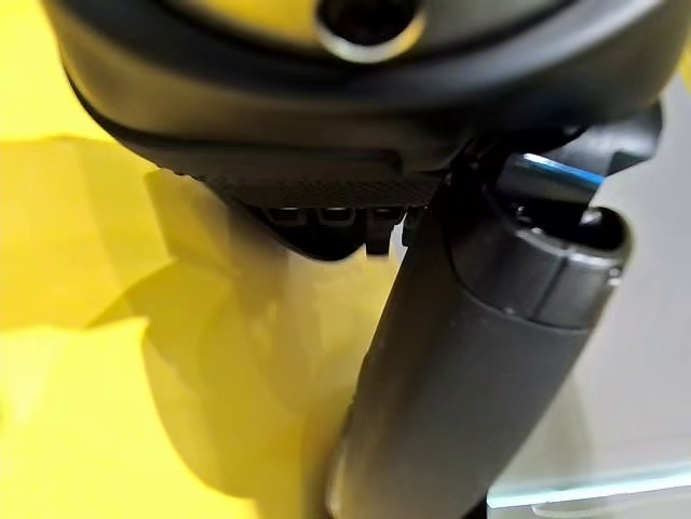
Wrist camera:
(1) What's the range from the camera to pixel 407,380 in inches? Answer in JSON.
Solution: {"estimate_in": 2.7}
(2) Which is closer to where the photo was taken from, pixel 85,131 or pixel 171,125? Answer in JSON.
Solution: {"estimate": "pixel 171,125"}
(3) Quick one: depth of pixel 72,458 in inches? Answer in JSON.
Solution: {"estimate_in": 2.9}
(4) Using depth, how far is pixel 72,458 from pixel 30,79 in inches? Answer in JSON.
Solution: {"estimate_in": 4.0}
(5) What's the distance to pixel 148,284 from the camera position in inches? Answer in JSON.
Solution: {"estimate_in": 4.0}
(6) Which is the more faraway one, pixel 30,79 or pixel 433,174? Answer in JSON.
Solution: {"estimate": "pixel 30,79"}
